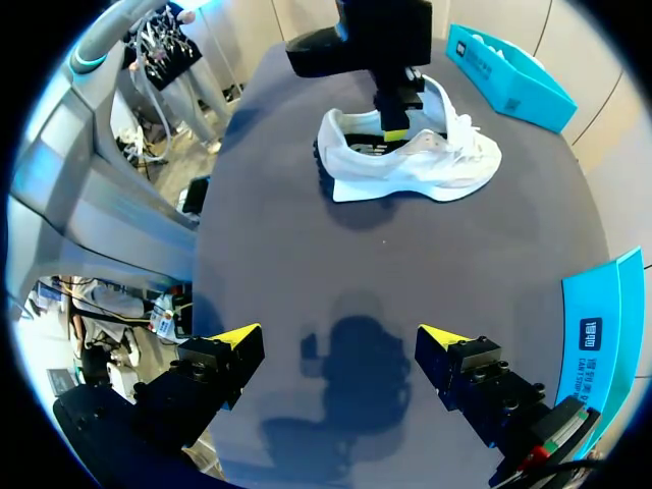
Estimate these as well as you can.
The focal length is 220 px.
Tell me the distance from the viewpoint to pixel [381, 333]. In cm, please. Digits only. 25
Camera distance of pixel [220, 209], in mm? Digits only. 324
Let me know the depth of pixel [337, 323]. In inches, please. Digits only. 10
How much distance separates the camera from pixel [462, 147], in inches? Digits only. 8
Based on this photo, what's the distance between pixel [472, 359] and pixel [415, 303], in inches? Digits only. 8
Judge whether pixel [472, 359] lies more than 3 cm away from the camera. yes
